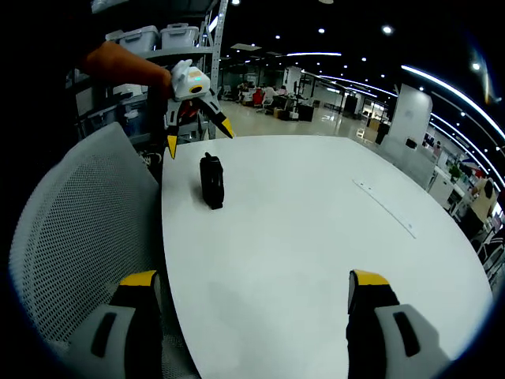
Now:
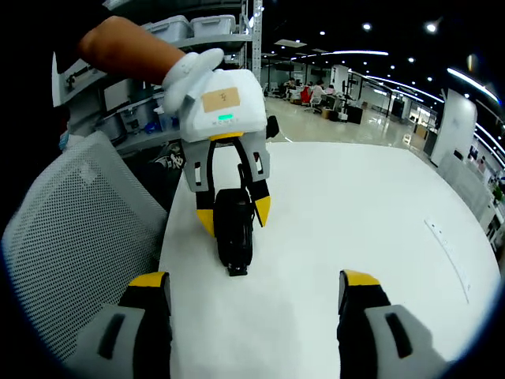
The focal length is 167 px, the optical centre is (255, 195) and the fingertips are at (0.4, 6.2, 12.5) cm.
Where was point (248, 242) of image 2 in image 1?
[222, 185]
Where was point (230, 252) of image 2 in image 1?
[211, 190]
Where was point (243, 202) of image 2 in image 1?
[217, 160]
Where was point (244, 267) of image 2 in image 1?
[220, 202]
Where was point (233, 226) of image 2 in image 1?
[213, 171]
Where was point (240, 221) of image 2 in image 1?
[216, 169]
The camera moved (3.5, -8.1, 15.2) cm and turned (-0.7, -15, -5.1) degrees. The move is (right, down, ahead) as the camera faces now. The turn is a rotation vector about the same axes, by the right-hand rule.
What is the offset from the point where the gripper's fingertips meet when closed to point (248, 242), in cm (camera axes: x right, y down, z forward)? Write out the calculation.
Match in image 1: (222, 185)
Lens distortion: small
Without the rotation = (222, 185) rotated by (0.7, 15, 5.1) degrees = (267, 182)
Disparity in y = 182 - 242 = -60 px
Pixels from centre = 182 - 195 = -13 px
Depth = (focal length * move down - pixels from centre * move ahead) / disparity = (167 * (-8.1) - (-13) * 15.2) / (-60) = (-1352.7 - (-197.6)) / (-60) = -1155.1 / (-60) = 19.3 cm
Right of the camera: about -0.8 cm
Down from the camera: about 5.6 cm
Offset = (right, down, depth) - fingertips = (-0.8, 5.6, 19.3) - (0.4, 6.2, 12.5) = (-1.2, -0.6, 6.8) cm
If I closed now, would that point be between the fingertips? no
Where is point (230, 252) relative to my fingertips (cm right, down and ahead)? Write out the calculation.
Match in image 1: (211, 190)
Lens distortion: small
Without the rotation = (211, 190) rotated by (0.7, 15, 5.1) degrees = (256, 186)
Disparity in y = 186 - 252 = -66 px
Pixels from centre = 186 - 195 = -9 px
Depth = (focal length * move down - pixels from centre * move ahead) / disparity = (167 * (-8.1) - (-9) * 15.2) / (-66) = (-1352.7 - (-136.8)) / (-66) = -1215.9 / (-66) = 18.4 cm
Right of the camera: about -2.8 cm
Down from the camera: about 6.5 cm
Offset = (right, down, depth) - fingertips = (-2.8, 6.5, 18.4) - (0.4, 6.2, 12.5) = (-3.2, 0.3, 5.9) cm
If I closed now, would that point be between the fingertips? no
